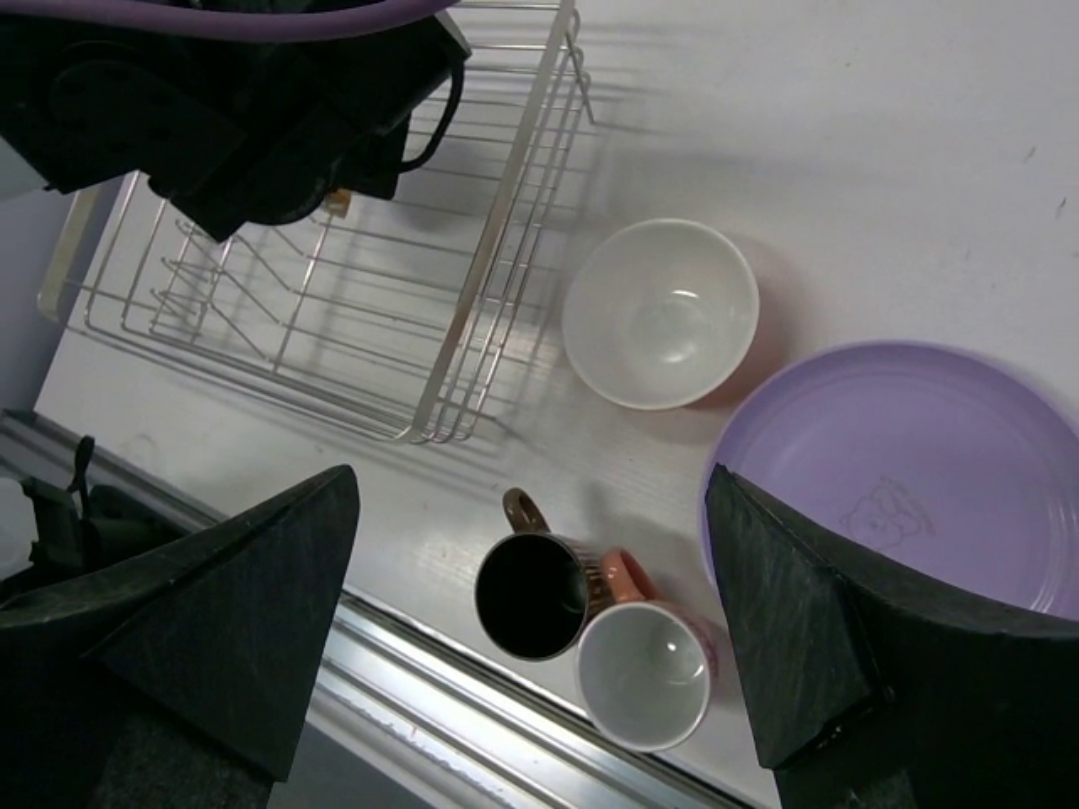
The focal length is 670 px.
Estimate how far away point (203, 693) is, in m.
0.09
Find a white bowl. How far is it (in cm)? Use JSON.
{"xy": [661, 312], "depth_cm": 44.4}
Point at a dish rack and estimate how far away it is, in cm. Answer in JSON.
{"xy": [368, 319], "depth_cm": 54.7}
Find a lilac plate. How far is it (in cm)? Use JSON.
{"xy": [912, 447], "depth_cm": 37.0}
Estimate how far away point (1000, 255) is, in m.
0.38
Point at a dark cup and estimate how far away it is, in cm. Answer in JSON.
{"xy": [542, 589], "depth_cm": 40.7}
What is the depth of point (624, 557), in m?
0.37
